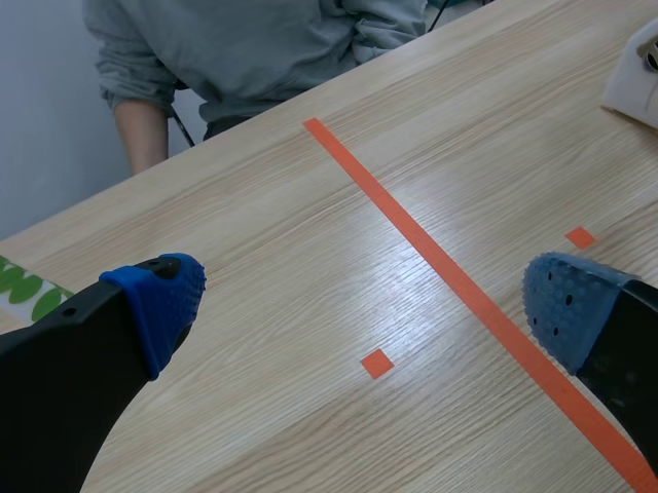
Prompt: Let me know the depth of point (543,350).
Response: About 30.4 centimeters

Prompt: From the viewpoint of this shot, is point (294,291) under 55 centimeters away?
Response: Yes

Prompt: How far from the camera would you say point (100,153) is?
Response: About 90.6 centimeters

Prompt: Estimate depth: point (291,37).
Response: About 66.2 centimeters

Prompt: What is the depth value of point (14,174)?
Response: About 83.7 centimeters

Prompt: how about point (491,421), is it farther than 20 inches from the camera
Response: No

